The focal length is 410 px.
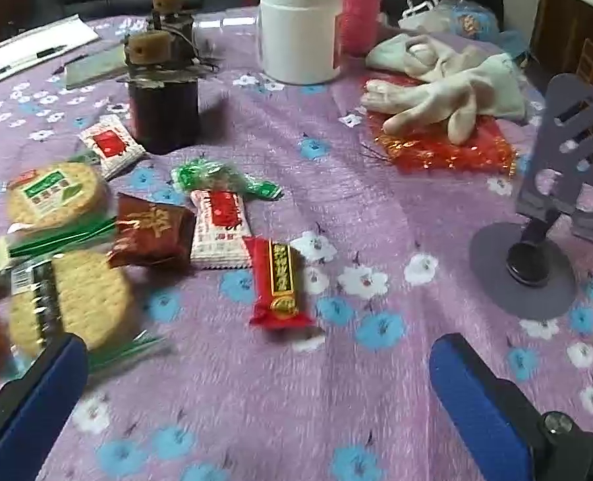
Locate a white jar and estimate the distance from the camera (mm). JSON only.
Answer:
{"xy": [301, 28], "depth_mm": 353}

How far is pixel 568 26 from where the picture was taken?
3.237ft

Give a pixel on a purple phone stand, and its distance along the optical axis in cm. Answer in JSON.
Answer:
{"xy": [553, 196], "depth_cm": 19.2}

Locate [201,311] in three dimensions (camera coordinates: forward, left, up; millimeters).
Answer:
(212, 50, -39)

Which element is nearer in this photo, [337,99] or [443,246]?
[443,246]

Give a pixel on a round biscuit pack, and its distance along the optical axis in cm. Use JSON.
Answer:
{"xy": [76, 298], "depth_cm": 19.4}

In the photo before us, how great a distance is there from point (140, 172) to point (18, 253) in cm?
11.4

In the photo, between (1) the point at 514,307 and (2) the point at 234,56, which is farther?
(2) the point at 234,56

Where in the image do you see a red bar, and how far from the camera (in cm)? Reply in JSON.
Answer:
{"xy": [280, 281], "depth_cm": 20.8}

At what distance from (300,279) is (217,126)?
17.1cm

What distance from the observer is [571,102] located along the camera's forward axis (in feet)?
0.56

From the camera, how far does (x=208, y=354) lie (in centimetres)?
19.5

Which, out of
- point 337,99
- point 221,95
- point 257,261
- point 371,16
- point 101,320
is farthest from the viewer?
point 371,16

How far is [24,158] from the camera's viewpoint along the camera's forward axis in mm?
301

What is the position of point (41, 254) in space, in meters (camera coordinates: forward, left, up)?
(0.211, 0.154, -0.011)

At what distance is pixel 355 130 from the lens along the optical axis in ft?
1.08

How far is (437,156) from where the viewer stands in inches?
11.52

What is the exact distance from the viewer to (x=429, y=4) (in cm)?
113.5

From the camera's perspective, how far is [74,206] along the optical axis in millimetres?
242

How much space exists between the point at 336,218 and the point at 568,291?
0.549ft

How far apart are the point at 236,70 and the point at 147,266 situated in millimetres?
285
